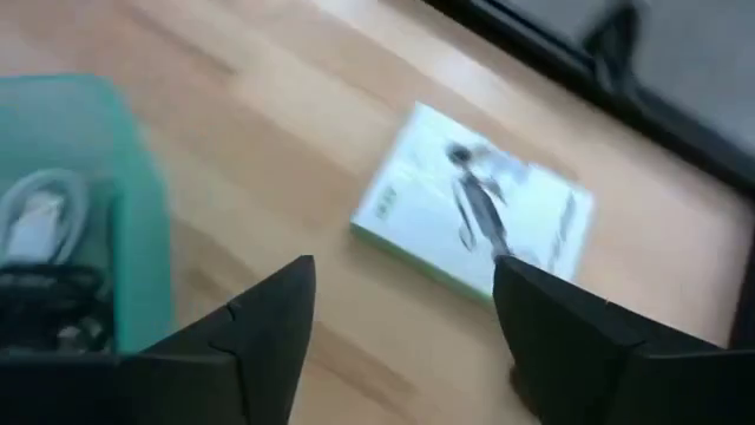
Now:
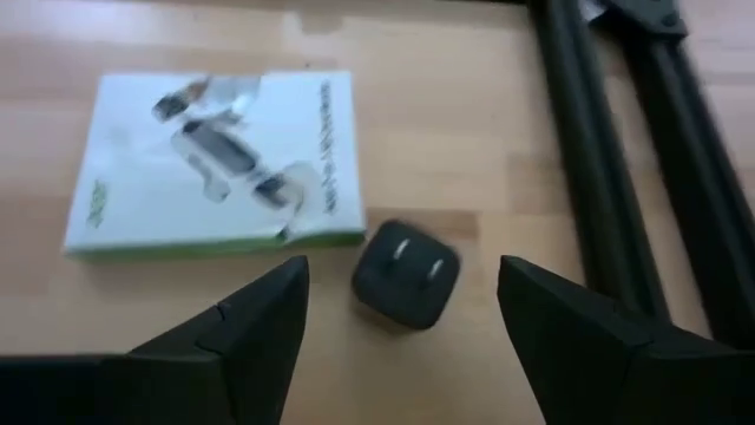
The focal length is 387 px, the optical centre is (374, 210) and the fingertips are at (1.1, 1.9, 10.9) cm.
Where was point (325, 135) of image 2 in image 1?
[558, 240]
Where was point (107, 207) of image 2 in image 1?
[394, 210]
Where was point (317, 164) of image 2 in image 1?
[544, 262]
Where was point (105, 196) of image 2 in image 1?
[395, 202]
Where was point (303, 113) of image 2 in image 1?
[548, 213]
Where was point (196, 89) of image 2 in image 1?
[481, 151]
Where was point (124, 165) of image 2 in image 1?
[414, 185]
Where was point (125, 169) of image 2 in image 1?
[414, 189]
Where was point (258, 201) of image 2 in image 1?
[493, 266]
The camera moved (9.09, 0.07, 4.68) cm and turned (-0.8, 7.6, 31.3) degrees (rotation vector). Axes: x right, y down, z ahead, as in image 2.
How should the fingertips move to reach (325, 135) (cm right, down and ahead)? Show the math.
Same point in image 1: (558, 240)
Lens distortion: small
Without the rotation = (558, 240) rotated by (0.8, -7.6, -31.3) degrees = (489, 152)
Parallax in x = 489 - 325 = 164 px
Pixels from centre = 489 - 374 = 115 px
Depth = (focal length · move right - pixels from centre · move ahead) / parallax = (387 · 9.09 - 115 · 4.68) / 164 = (3517.83 - 538.2) / 164 = 2979.63 / 164 = 18.2 cm
Right of the camera = (x - centre x) · depth / focal length = (325 - 374) · 18.2 / 387 = -2.3 cm
Down from the camera = (y - centre y) · depth / focal length = (135 - 210) · 18.2 / 387 = -3.5 cm
Offset = (right, down, depth) - fingertips = (-2.3, -3.5, 18.2) - (1.1, 1.9, 10.9) = (-3.4, -5.4, 7.3) cm
Between the fingers? no
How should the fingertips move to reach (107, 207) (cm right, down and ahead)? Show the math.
Same point in image 1: (394, 210)
Lens distortion: small
Without the rotation = (394, 210) rotated by (0.8, -7.6, -31.3) degrees = (341, 208)
Parallax in x = 341 - 107 = 234 px
Pixels from centre = 341 - 374 = -33 px
Depth = (focal length · move right - pixels from centre · move ahead) / parallax = (387 · 9.09 - (-33) · 4.68) / 234 = (3517.83 - (-154.44)) / 234 = 3672.27 / 234 = 15.7 cm
Right of the camera = (x - centre x) · depth / focal length = (107 - 374) · 15.7 / 387 = -10.8 cm
Down from the camera = (y - centre y) · depth / focal length = (207 - 210) · 15.7 / 387 = -0.1 cm
Offset = (right, down, depth) - fingertips = (-10.8, -0.1, 15.7) - (1.1, 1.9, 10.9) = (-11.9, -2.0, 4.8) cm
Between the fingers? no
